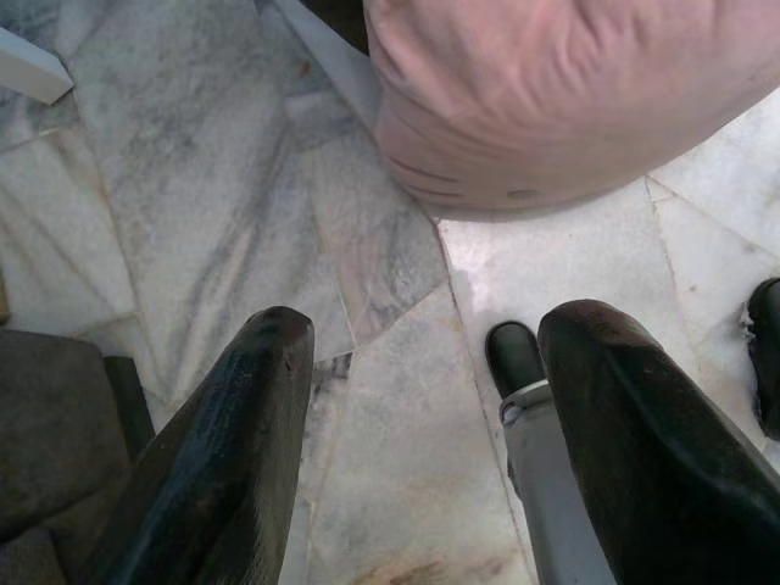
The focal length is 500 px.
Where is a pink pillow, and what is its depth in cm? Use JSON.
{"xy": [561, 98], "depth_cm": 34.3}
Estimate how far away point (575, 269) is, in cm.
61.4
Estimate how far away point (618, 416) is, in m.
0.070
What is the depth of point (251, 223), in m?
0.674
